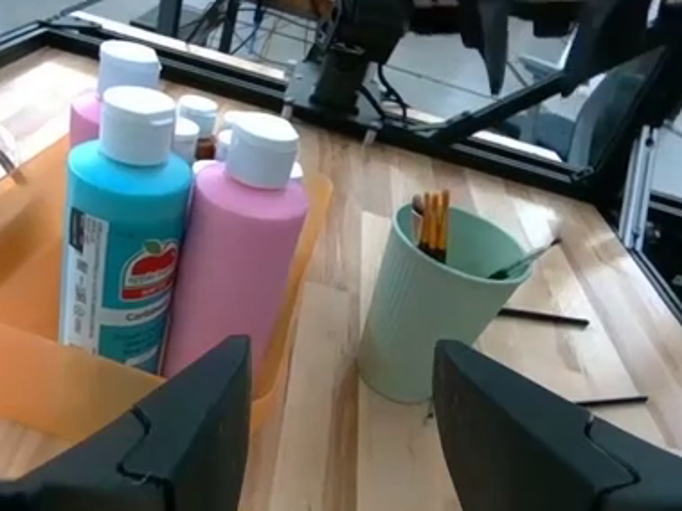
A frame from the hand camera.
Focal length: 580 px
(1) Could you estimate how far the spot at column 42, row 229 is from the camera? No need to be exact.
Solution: 0.38m
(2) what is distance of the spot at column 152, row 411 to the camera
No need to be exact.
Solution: 0.07m
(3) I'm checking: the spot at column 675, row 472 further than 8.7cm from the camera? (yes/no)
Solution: No
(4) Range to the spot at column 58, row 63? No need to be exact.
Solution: 0.67m
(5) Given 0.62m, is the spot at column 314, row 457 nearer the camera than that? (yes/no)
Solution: Yes
